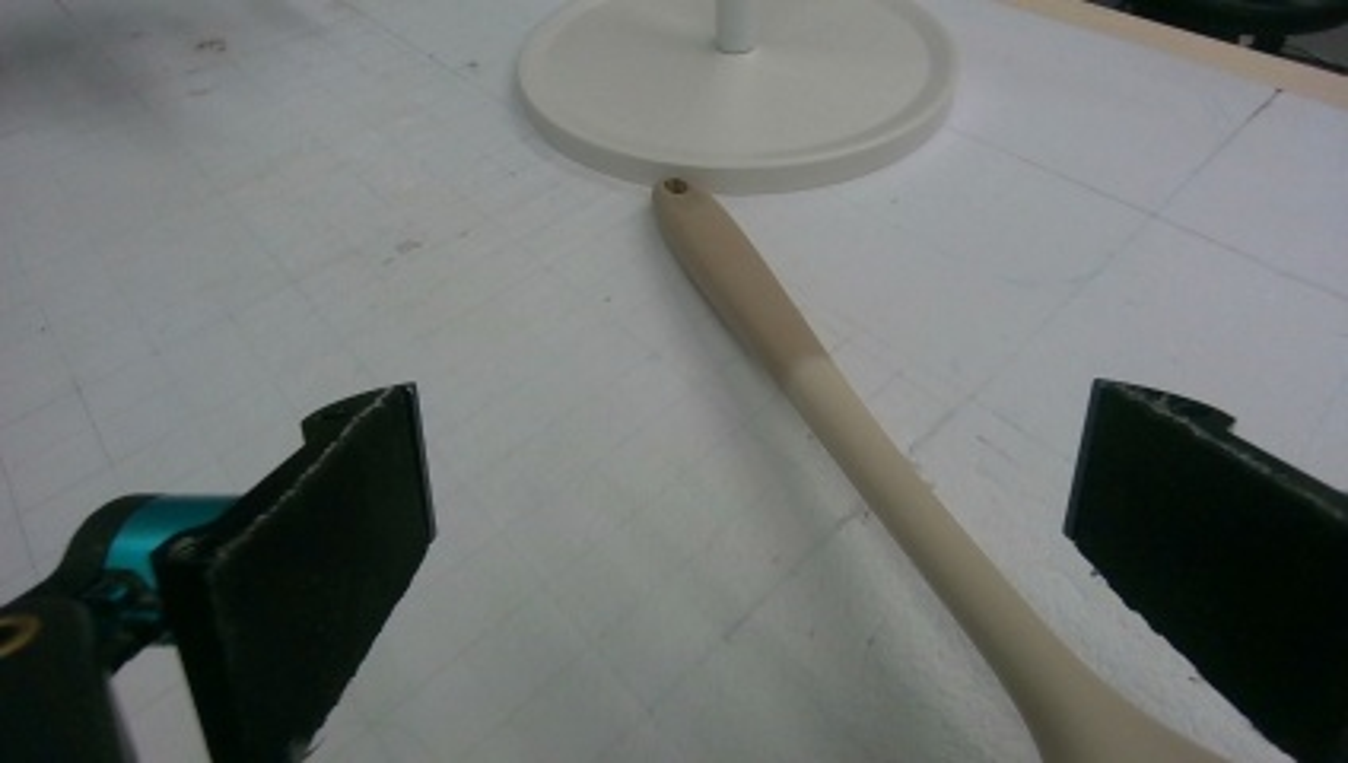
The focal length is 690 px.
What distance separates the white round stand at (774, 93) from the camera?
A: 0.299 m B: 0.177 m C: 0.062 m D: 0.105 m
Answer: A
